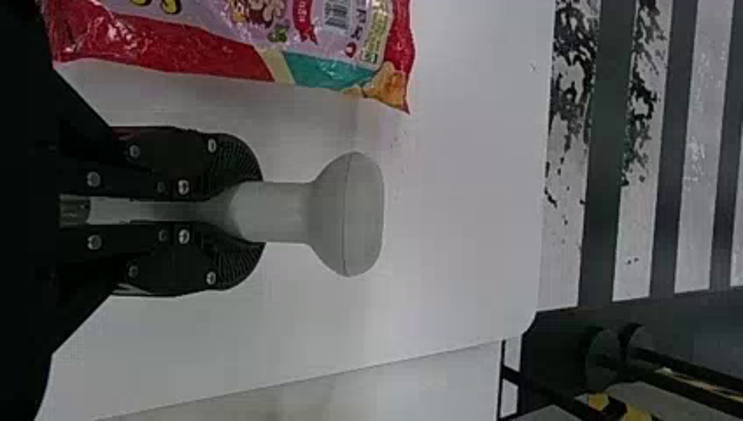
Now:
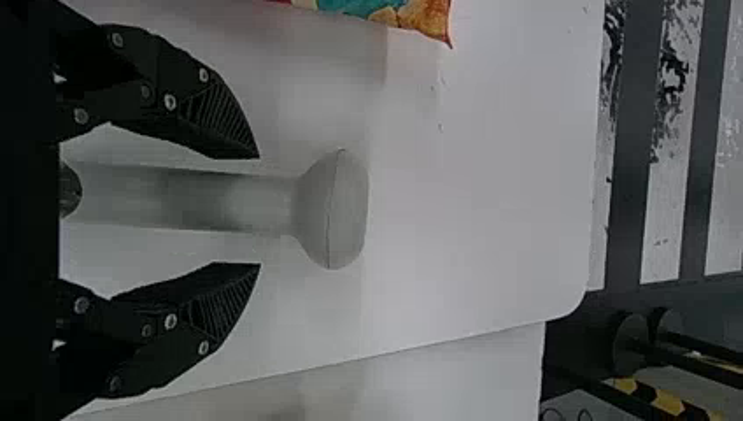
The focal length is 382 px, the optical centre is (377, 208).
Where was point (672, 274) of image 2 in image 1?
[643, 292]
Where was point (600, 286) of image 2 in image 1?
[573, 303]
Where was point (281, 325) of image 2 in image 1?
[261, 346]
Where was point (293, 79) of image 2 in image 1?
[277, 139]
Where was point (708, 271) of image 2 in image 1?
[678, 289]
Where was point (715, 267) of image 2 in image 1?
[685, 285]
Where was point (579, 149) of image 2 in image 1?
[529, 190]
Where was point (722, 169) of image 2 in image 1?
[689, 192]
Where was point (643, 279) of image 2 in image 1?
[616, 297]
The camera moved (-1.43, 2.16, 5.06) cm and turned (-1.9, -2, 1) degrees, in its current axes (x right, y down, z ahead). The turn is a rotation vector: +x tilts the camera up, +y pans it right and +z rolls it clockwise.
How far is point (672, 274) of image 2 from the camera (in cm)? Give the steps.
Same point in image 1: (643, 292)
Lens distortion: small
Corrected for the turn = (643, 292) rotated by (1.9, 2, -1) degrees = (663, 276)
Shift in x = 663 - 672 = -9 px, too small to triangulate
Estimated depth: about 208.5 cm
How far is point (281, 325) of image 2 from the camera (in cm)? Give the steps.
Same point in image 1: (261, 346)
Lens distortion: small
Corrected for the turn = (261, 346) rotated by (1.9, 2, -1) degrees = (279, 332)
Shift in y = 332 - 325 = 7 px, too small to triangulate
Estimated depth: about 25.3 cm
